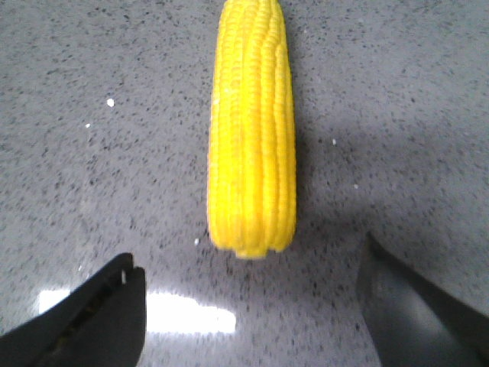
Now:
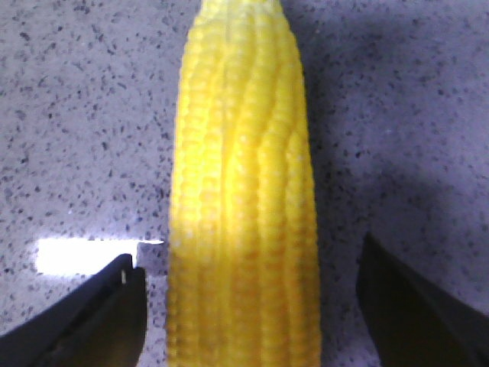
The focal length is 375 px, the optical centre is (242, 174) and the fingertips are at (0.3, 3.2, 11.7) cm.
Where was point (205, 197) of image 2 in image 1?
[234, 70]
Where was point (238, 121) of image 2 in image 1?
[251, 34]
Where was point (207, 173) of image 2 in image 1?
[235, 59]
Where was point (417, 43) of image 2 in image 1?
[349, 21]
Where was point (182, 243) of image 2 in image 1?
[221, 97]
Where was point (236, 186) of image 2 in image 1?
[249, 64]
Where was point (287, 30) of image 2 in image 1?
[275, 0]
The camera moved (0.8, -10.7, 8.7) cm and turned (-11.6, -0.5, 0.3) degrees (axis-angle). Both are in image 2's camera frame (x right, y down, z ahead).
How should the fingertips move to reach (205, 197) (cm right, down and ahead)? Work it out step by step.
In image 1: (234, 70)
Lens distortion: small
Without the rotation = (234, 70) rotated by (11.6, 0.5, -0.3) degrees = (236, -18)
Disparity in y = -18 − 197 = -215 px
Pixels from centre = -18 − 174 = -192 px
Depth = (focal length × move down − pixels from centre × move ahead) ÷ disparity = (375 × (-10.7) − (-192) × 8.7) ÷ (-215) = (-4012.5 − (-1670.4)) ÷ (-215) = -2342.1 ÷ (-215) = 10.9 cm
Right of the camera = (x − centre x) × depth ÷ focal length = (205 − 242) × 10.9 ÷ 375 = -1.1 cm
Down from the camera = (y − centre y) × depth ÷ focal length = (197 − 174) × 10.9 ÷ 375 = 0.7 cm
Offset = (right, down, depth) − fingertips = (-1.1, 0.7, 10.9) − (0.3, 3.2, 11.7) = (-1.4, -2.5, -0.8) cm
Would the fingertips close on that exact spot? no
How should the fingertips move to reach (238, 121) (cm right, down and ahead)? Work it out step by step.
In image 1: (251, 34)
Lens distortion: small
Without the rotation = (251, 34) rotated by (11.6, 0.5, -0.3) degrees = (254, -61)
Disparity in y = -61 − 121 = -182 px
Pixels from centre = -61 − 174 = -235 px
Depth = (focal length × move down − pixels from centre × move ahead) ÷ disparity = (375 × (-10.7) − (-235) × 8.7) ÷ (-182) = (-4012.5 − (-2044.5)) ÷ (-182) = -1968 ÷ (-182) = 10.8 cm
Right of the camera = (x − centre x) × depth ÷ focal length = (238 − 242) × 10.8 ÷ 375 = -0.1 cm
Down from the camera = (y − centre y) × depth ÷ focal length = (121 − 174) × 10.8 ÷ 375 = -1.5 cm
Offset = (right, down, depth) − fingertips = (-0.1, -1.5, 10.8) − (0.3, 3.2, 11.7) = (-0.4, -4.7, -0.9) cm
Would the fingertips close on that exact spot? no
